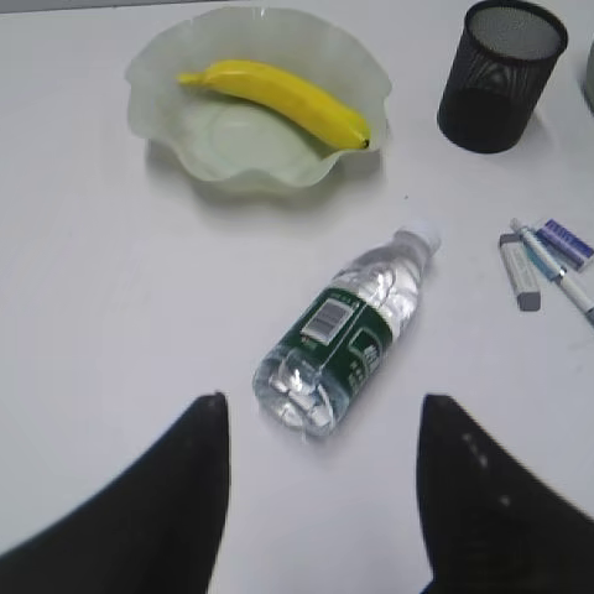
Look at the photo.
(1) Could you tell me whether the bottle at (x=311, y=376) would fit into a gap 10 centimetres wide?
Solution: Yes
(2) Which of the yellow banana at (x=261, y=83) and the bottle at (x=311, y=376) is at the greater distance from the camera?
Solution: It would be the yellow banana.
